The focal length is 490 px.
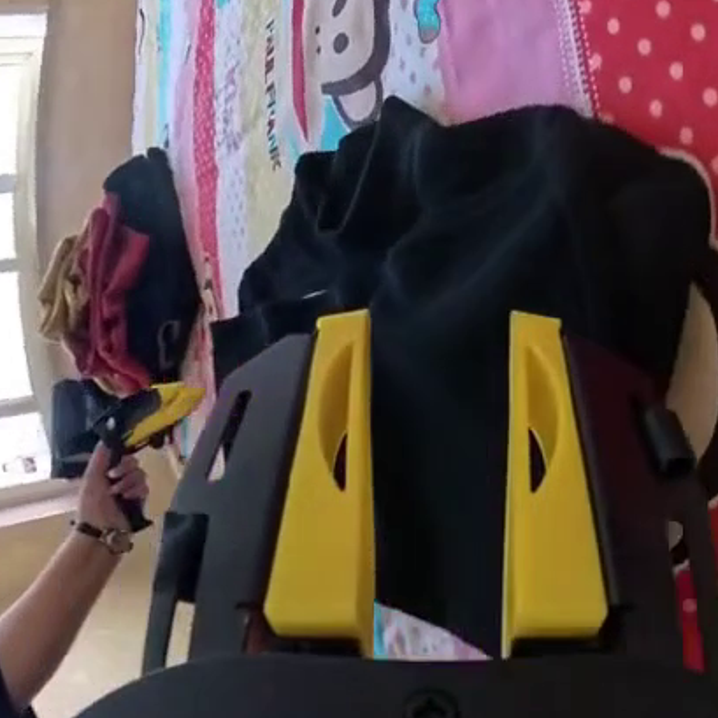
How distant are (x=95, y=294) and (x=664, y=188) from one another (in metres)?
0.76

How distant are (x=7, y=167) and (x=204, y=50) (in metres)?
1.23

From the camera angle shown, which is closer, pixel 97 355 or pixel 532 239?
pixel 532 239

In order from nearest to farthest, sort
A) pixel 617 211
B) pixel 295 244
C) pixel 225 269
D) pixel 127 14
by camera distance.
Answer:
pixel 617 211 → pixel 295 244 → pixel 225 269 → pixel 127 14

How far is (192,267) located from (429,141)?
585 millimetres

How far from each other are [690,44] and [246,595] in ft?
0.76

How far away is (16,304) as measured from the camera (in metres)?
1.44

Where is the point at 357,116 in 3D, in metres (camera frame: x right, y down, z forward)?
(-0.005, -0.180, 0.342)

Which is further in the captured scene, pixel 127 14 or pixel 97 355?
pixel 127 14

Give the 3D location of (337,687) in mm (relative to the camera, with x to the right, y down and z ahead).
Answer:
(-3, 37, 49)

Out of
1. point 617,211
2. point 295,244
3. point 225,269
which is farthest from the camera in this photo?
point 225,269

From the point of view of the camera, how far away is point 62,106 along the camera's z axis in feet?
4.08

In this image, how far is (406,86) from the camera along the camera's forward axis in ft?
0.96

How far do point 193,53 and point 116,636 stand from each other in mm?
1523

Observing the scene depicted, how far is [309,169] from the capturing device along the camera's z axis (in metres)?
0.38

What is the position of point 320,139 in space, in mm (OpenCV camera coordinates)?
(-35, -181, 385)

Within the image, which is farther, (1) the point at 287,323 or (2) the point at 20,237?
(2) the point at 20,237

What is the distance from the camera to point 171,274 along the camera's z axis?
738mm

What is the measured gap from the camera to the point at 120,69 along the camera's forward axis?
1.29 metres

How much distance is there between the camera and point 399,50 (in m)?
0.29

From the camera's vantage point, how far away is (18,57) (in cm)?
126.7

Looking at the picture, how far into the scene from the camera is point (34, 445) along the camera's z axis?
1487mm

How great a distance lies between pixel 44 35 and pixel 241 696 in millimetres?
1784
